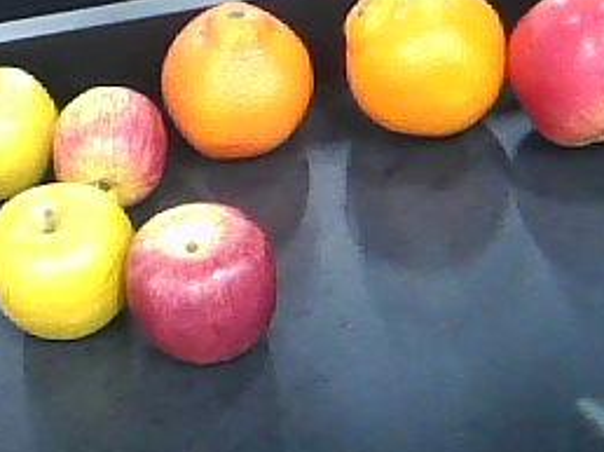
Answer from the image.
**Question:** What's the depth of pixel column 127, row 312 in this frame?
**Answer:** About 62.2 centimeters.

**Question:** In this image, is pixel column 410, row 235 over 32 centimeters away from the camera? Return a boolean.
**Answer:** True

**Question:** What's the z-distance of pixel column 401, row 115 from the camera?
**Answer:** About 67.8 centimeters.

**Question:** For this image, determine the depth of pixel column 284, row 209.
**Answer:** About 67.6 centimeters.

**Question:** How far into the scene is pixel column 139, row 48, counting from the camera?
**Answer:** About 72.9 centimeters.

**Question:** How far away from the viewer does pixel column 591, row 448 sit?
**Answer:** About 11.6 centimeters.

**Question:** How far is pixel column 602, row 387 from where the picture was taken?
**Answer:** About 56.7 centimeters.

